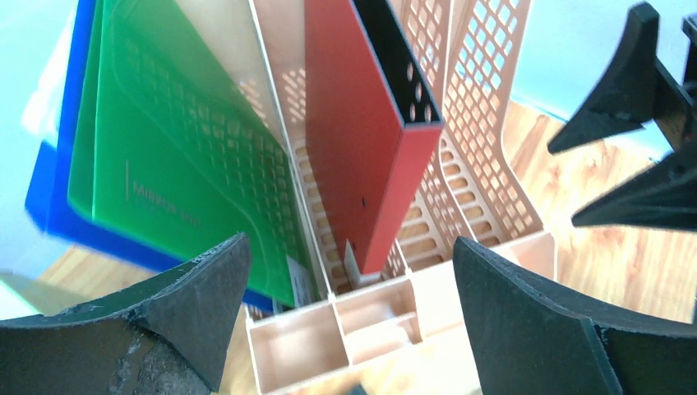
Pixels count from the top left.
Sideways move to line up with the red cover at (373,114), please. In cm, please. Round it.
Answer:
Just about 1 cm right.
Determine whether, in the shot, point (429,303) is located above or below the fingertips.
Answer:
In the shot, point (429,303) is below the fingertips.
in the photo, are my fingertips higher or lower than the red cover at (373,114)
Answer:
The fingertips are lower in the photo.
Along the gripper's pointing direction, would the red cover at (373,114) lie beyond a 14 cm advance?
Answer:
No
